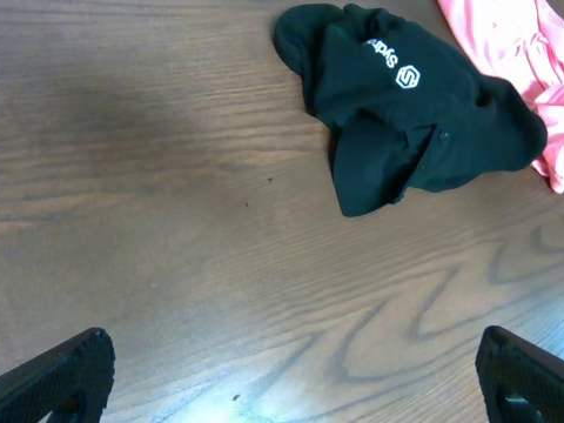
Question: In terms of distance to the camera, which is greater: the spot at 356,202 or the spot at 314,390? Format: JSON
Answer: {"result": "spot at 356,202"}

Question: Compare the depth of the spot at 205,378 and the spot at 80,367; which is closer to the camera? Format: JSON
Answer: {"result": "spot at 80,367"}

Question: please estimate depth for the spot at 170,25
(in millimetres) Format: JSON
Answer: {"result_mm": 417}

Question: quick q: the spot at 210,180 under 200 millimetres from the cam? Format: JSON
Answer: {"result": false}

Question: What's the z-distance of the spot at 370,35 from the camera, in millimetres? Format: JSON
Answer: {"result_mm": 435}

